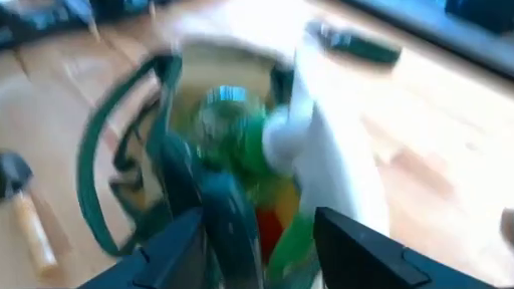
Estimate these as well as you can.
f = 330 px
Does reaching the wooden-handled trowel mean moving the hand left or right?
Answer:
Hmm, left.
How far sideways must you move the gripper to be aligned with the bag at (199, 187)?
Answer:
2.3 centimetres to the left, approximately.
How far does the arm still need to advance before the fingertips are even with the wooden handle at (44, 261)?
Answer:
The wooden handle at (44, 261) is 11.0 centimetres ahead.
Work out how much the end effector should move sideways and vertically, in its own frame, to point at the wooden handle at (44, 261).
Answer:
Aligning the claw with the wooden handle at (44, 261) in the gripper's frame takes 15.8 centimetres to the left and 10.3 centimetres down.
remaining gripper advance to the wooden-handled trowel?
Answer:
19.4 centimetres.
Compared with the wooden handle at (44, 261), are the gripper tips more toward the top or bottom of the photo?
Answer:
The gripper tips are nearer the top of the photo than the wooden handle at (44, 261).
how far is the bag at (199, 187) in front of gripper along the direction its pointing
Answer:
Approx. 0.8 centimetres.
